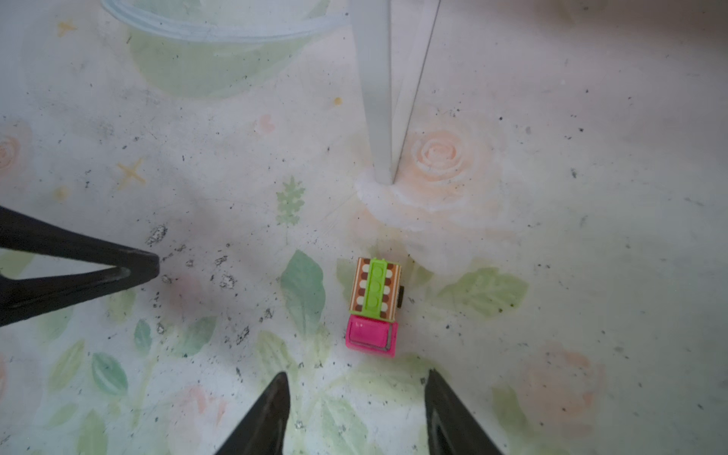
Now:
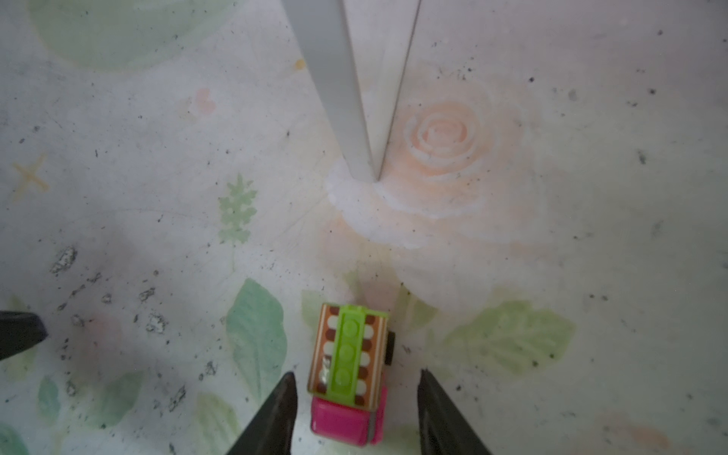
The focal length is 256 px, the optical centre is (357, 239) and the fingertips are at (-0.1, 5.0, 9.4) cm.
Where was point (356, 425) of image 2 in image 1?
[380, 332]
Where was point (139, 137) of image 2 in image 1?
[216, 148]
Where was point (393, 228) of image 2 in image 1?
[403, 216]
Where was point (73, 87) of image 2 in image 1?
[166, 110]
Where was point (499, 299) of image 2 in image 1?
[477, 266]
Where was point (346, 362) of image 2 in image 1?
[374, 292]
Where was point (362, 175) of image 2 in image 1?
[383, 179]
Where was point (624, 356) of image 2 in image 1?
[560, 305]
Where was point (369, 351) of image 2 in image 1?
[389, 285]
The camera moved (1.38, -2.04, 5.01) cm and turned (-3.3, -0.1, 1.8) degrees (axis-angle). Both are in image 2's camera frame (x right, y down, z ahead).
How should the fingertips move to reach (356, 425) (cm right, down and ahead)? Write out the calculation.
Match in image 1: (380, 332)
Lens distortion: small
Corrected for the turn = (380, 332) rotated by (3.3, 0.1, -1.8) degrees = (383, 315)
Shift in y = 315 − 425 = -110 px
Pixels from centre = 315 − 239 = 76 px
Depth = (focal length × move down − pixels from centre × move ahead) ÷ shift = (256 × (-2.04) − 76 × 5.01) ÷ (-110) = (-522.24 − 380.76) ÷ (-110) = -903 ÷ (-110) = 8.2 cm
Right of the camera ≈ 0.0 cm
Down from the camera ≈ 5.6 cm
From the fingertips = (right, down, depth) − fingertips = (0.0, 5.6, 8.2) − (-0.1, 5.0, 9.4) = (0.1, 0.6, -1.2) cm
Would closing now pinch that exact spot? yes
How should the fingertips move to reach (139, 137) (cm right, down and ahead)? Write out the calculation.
Match in image 1: (216, 148)
Lens distortion: small
Corrected for the turn = (216, 148) rotated by (3.3, 0.1, -1.8) degrees = (210, 136)
Shift in x = 210 − 139 = 71 px
Pixels from centre = 210 − 357 = -147 px
Depth = (focal length × move right − pixels from centre × move ahead) ÷ shift = (256 × 1.38 − (-147) × 5.01) ÷ 71 = (353.28 − (-736.47)) ÷ 71 = 1089.75 ÷ 71 = 15.3 cm
Right of the camera ≈ -13.1 cm
Down from the camera ≈ -5.8 cm
From the fingertips = (right, down, depth) − fingertips = (-13.1, -5.8, 15.3) − (-0.1, 5.0, 9.4) = (-13.0, -10.8, 5.9) cm
Would closing now pinch that exact spot? no
